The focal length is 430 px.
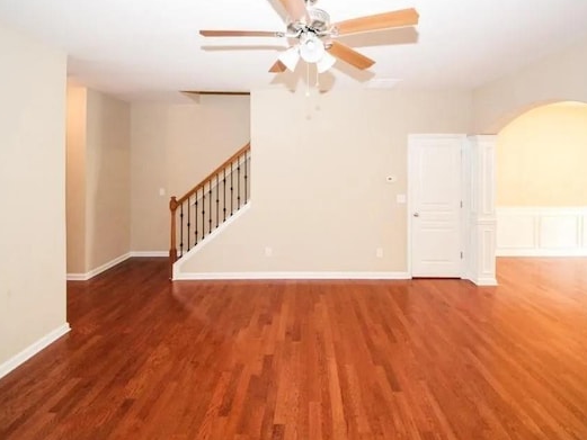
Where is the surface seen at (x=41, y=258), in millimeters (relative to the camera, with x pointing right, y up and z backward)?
(-2189, -332, -3853)

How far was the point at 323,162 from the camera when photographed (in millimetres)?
6159

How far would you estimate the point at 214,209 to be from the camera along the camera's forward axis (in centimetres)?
772

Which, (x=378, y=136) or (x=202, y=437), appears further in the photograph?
(x=378, y=136)

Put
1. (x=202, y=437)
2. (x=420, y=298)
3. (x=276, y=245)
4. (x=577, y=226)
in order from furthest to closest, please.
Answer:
(x=577, y=226)
(x=276, y=245)
(x=420, y=298)
(x=202, y=437)

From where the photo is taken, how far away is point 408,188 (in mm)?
6150

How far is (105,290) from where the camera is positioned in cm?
575

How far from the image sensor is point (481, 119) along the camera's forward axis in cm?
562

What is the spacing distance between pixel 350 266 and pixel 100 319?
130 inches

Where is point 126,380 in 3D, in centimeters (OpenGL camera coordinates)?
(-121, -117, -321)

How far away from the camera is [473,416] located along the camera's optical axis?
2.63 metres

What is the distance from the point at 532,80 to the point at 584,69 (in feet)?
2.86

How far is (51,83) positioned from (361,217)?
405cm

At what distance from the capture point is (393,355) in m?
3.58

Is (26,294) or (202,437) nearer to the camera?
(202,437)

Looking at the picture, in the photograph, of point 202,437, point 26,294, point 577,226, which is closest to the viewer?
point 202,437

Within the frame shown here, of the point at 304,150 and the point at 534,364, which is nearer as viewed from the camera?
the point at 534,364

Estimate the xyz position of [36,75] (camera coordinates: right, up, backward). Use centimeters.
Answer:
(-217, 122, -373)

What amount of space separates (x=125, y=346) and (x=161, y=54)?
2.76m

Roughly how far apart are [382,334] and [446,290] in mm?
1942

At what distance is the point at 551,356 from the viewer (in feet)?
11.5

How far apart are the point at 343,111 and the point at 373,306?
2.81 meters

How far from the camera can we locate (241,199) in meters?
7.52
